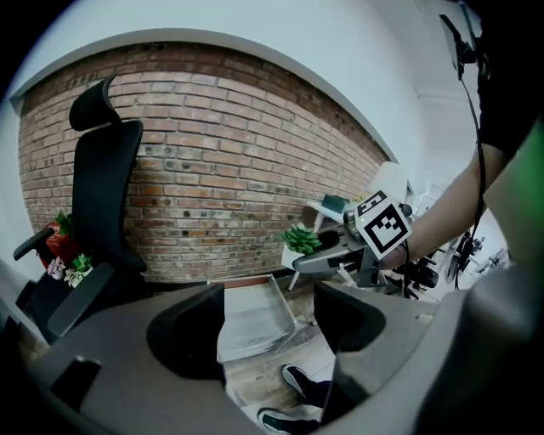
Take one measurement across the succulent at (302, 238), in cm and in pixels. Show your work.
Real size ~ 5.6 cm
Edges: (288, 248), (314, 232)
Apparent size = sqrt((314 - 288)**2 + (248 - 232)**2) = 31 px
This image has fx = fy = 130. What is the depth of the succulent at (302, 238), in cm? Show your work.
Distance = focal length * real size / apparent size = 130 * 5.6 / 31 = 23.5 cm
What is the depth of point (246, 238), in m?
0.824
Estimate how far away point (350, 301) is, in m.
0.053
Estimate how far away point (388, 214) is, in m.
0.134
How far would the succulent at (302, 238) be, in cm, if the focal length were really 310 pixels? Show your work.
Distance = focal length * real size / apparent size = 310 * 5.6 / 31 = 56.0 cm
